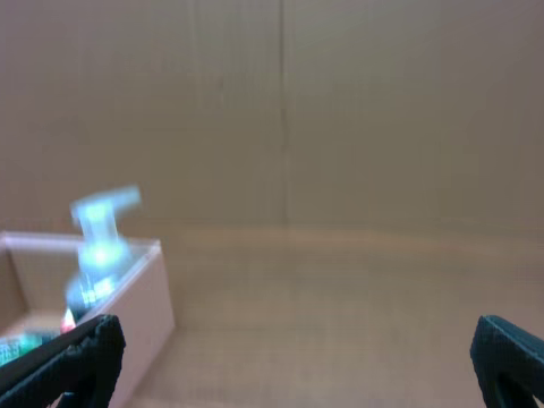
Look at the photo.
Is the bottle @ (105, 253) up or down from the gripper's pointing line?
down
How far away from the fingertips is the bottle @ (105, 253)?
0.268 meters
